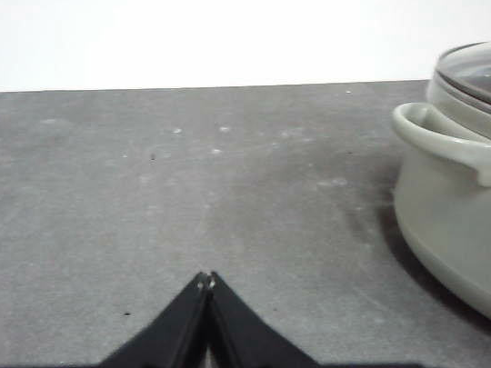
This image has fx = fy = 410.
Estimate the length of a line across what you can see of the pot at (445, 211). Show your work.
True size ≈ 16.4 cm
Edge pixels: (441, 54), (441, 283)
Size in pixels = 283 - 54 = 229 px
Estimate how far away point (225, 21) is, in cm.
69.3
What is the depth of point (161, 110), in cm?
63.8
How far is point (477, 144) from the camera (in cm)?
21.7
